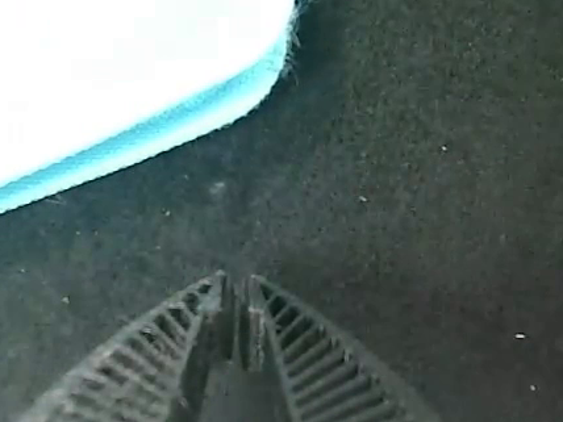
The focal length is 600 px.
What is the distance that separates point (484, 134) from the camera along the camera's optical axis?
163 millimetres

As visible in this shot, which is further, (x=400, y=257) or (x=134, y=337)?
(x=400, y=257)

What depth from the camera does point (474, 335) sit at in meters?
0.162

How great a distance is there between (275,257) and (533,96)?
83 millimetres

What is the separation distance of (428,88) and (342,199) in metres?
0.038

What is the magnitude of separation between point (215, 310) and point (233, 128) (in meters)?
0.064

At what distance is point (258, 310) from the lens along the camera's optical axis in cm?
12.4

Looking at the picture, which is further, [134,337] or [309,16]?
[309,16]

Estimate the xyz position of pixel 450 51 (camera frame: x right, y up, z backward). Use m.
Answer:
(0.046, 0.044, -0.164)

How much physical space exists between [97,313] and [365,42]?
10.8 centimetres

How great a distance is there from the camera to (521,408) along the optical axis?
16.1 cm

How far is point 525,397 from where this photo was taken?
161 mm

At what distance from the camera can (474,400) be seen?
16.2cm

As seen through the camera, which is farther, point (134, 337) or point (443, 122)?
point (443, 122)

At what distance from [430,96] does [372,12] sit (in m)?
0.029

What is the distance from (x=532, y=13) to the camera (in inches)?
6.42

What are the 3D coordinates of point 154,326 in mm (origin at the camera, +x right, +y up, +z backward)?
(-24, -22, -113)

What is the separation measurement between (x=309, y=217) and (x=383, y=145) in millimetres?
29

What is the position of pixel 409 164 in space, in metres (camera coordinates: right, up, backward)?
(0.035, 0.013, -0.165)

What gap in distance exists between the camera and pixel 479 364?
162mm

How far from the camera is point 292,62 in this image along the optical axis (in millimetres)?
168
